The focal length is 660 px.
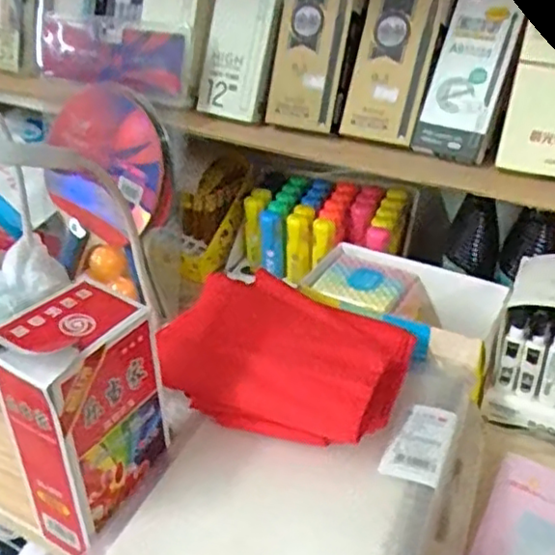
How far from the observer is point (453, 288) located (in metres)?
0.654

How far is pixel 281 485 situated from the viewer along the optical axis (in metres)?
0.488

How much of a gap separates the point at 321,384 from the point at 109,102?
373 millimetres

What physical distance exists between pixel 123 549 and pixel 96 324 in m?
0.154

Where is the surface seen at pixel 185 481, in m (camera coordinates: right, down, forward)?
(-0.068, 0.151, 0.494)

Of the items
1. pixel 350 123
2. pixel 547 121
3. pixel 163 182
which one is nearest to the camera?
pixel 547 121

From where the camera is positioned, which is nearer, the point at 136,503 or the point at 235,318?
the point at 136,503

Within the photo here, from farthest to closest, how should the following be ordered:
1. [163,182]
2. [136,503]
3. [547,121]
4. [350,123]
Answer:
[163,182] → [350,123] → [547,121] → [136,503]

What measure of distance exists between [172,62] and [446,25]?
0.855 ft

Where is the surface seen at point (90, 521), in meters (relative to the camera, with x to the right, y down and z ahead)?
(-0.133, 0.173, 0.472)

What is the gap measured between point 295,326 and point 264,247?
22.2 centimetres

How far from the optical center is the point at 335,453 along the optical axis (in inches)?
19.79

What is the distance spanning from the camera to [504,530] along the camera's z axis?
1.673ft

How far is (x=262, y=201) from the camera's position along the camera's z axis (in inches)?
29.67

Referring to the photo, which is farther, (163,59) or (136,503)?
(163,59)

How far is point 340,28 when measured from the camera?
60.8 centimetres

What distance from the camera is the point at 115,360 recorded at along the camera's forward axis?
44.6 centimetres

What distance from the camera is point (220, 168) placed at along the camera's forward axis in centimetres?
76.1

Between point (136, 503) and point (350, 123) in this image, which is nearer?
point (136, 503)

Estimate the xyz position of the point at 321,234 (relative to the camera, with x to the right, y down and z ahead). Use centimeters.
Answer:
(4.8, -4.7, 72.0)

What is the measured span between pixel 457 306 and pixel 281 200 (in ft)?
0.792

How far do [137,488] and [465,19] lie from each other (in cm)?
48.3

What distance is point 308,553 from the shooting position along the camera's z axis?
1.464 ft
